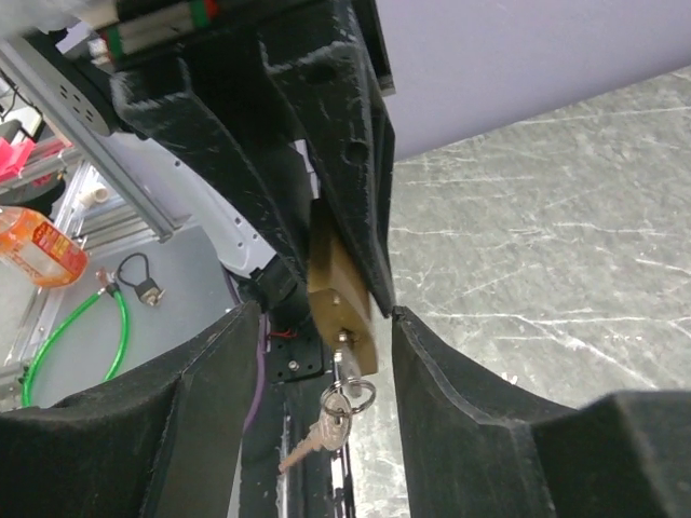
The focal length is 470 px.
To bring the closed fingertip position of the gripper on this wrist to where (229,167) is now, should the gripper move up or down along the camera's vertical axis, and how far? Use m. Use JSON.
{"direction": "up", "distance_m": 0.045}

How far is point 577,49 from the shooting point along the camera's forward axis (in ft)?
2.322

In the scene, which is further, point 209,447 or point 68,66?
point 68,66

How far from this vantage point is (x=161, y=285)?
77.0cm

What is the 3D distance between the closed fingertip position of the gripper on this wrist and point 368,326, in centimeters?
2.3

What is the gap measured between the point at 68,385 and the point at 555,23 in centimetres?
89.8

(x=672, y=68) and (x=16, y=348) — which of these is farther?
(x=16, y=348)

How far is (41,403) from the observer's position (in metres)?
0.695

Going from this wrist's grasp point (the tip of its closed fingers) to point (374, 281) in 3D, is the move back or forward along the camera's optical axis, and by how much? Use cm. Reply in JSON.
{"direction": "forward", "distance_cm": 2.8}

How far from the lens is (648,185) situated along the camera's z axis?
0.597 metres

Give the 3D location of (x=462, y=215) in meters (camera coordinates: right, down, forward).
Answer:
(0.165, -0.062, 0.665)

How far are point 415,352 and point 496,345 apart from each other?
1.504 feet

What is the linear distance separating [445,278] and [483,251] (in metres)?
0.062

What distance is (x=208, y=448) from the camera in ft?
0.299

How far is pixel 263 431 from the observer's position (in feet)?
1.797

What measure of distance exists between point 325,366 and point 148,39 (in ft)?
1.641

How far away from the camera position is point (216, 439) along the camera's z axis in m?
0.097

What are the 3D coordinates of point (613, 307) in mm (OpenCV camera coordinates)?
(292, 52, 512)

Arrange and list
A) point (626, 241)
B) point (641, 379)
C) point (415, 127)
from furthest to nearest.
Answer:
point (415, 127) → point (626, 241) → point (641, 379)

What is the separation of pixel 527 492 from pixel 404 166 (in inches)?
29.50

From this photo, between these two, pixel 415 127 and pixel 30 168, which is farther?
pixel 30 168

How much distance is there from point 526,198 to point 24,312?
35.30 inches

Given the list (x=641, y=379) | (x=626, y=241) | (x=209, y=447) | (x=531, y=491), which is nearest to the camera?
(x=531, y=491)

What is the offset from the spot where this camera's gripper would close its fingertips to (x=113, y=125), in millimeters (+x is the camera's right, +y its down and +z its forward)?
(-173, -122, 212)

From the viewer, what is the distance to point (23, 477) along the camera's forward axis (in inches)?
1.71

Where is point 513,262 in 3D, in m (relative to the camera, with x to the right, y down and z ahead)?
(0.210, 0.005, 0.589)

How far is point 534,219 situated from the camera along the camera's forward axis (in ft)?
2.034
